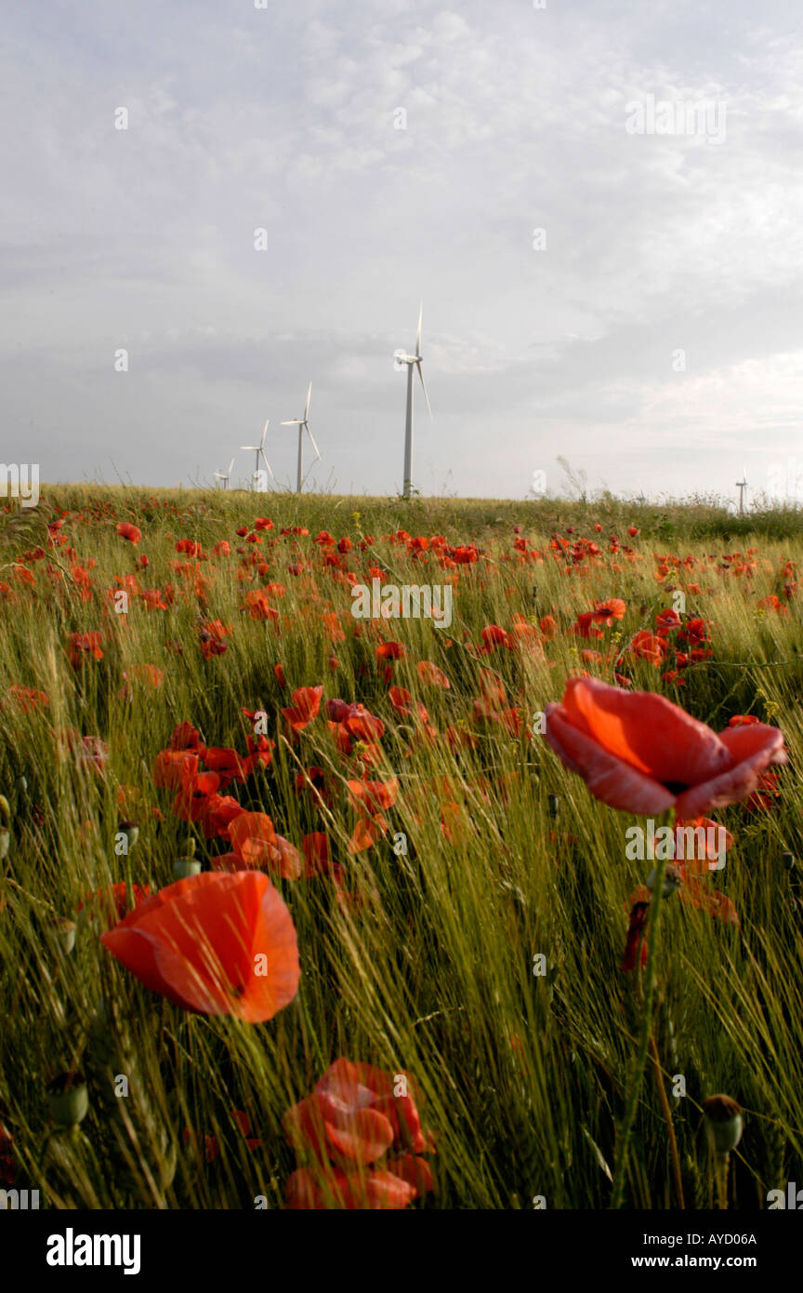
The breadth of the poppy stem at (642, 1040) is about 0.3 cm.
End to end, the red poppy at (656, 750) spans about 7.9 cm.
